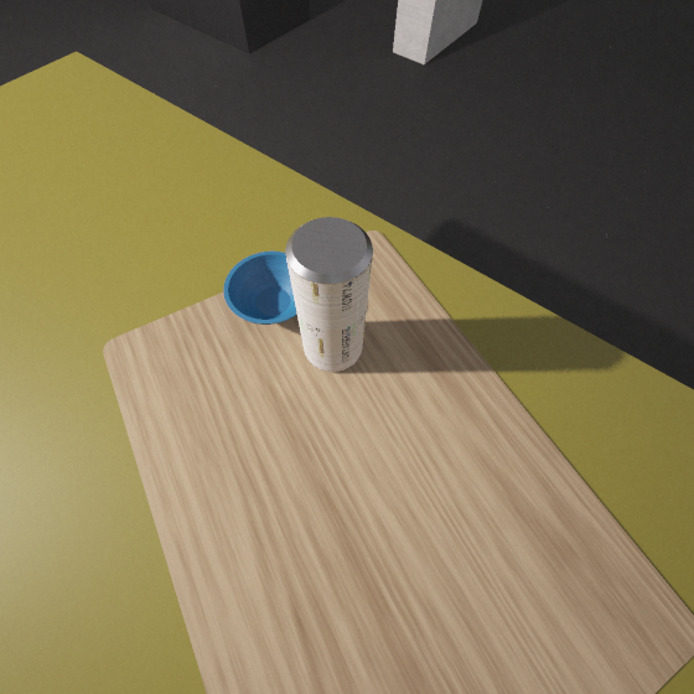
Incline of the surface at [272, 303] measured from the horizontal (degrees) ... 0 deg
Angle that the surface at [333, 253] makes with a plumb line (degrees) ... 90 deg
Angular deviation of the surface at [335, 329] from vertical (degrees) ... 0 deg
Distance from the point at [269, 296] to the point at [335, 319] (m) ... 0.134 meters
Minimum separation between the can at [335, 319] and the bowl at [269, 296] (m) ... 0.008 meters
